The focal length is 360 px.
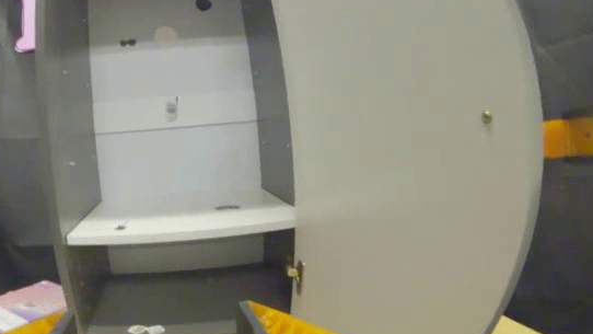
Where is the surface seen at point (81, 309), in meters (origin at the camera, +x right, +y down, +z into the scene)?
(-0.327, 0.290, 0.467)

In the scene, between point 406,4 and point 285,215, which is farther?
point 285,215

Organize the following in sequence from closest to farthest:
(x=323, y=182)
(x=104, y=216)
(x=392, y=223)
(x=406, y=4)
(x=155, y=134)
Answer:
1. (x=406, y=4)
2. (x=392, y=223)
3. (x=323, y=182)
4. (x=104, y=216)
5. (x=155, y=134)

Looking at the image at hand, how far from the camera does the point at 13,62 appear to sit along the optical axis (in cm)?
85.8

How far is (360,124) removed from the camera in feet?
1.227

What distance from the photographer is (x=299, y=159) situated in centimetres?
53.4

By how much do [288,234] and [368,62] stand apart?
409mm

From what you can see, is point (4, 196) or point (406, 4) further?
point (4, 196)

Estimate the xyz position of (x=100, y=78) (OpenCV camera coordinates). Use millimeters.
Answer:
(-432, -228, 669)

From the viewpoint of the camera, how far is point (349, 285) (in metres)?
0.413

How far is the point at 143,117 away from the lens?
28.06 inches

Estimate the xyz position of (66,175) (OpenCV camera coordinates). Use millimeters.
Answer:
(-353, 24, 459)

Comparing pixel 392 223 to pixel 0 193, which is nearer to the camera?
pixel 392 223

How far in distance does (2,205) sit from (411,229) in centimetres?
115.6

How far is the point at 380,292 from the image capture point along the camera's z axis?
35.5 centimetres

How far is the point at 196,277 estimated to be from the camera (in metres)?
0.754

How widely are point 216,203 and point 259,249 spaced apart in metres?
0.235

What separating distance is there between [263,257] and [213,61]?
54.9cm

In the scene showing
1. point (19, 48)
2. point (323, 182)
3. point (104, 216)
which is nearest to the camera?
point (323, 182)

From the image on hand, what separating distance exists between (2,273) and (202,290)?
78.2 centimetres

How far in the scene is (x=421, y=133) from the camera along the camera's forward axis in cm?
28.9

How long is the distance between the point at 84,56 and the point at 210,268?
2.101 ft

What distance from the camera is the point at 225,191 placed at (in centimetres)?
77.9
